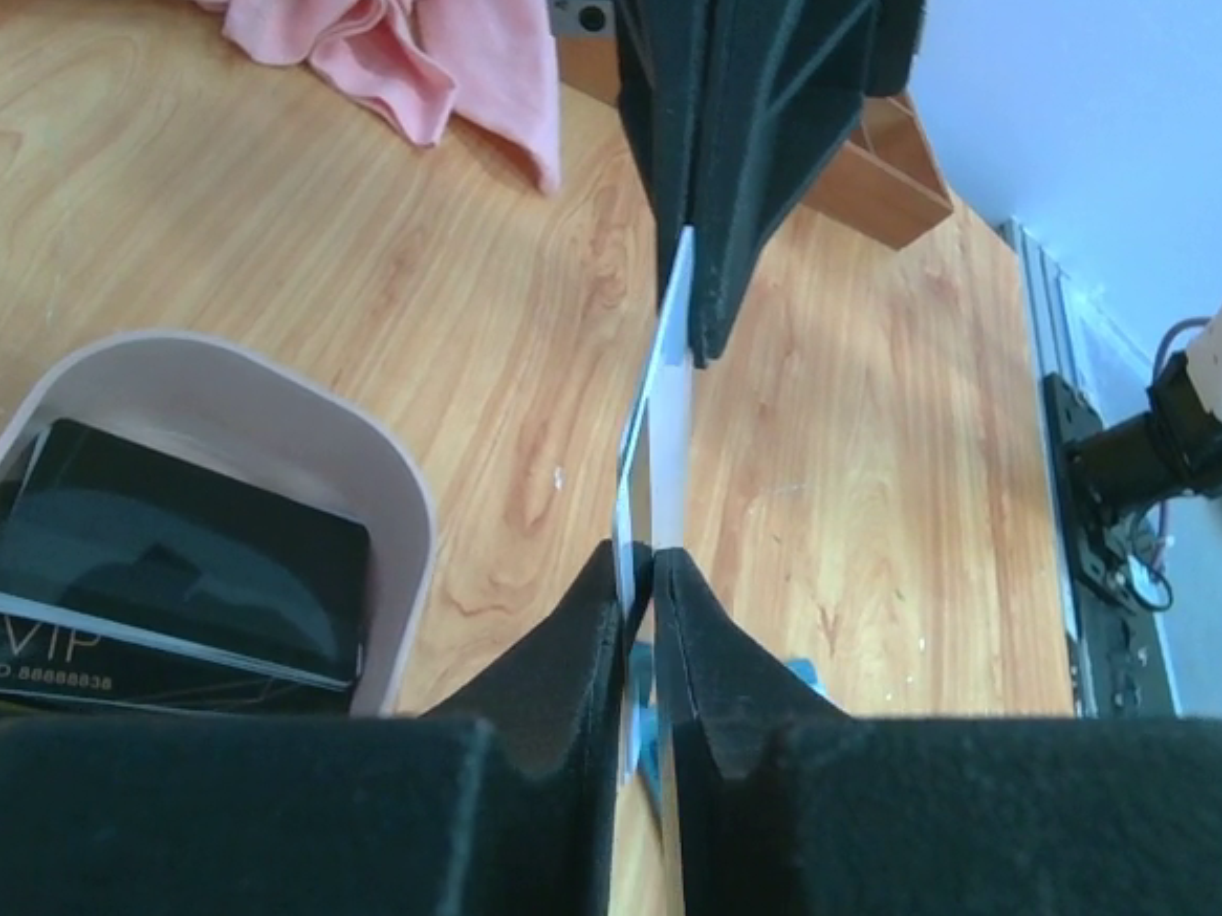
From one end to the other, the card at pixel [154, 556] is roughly 8.6 cm.
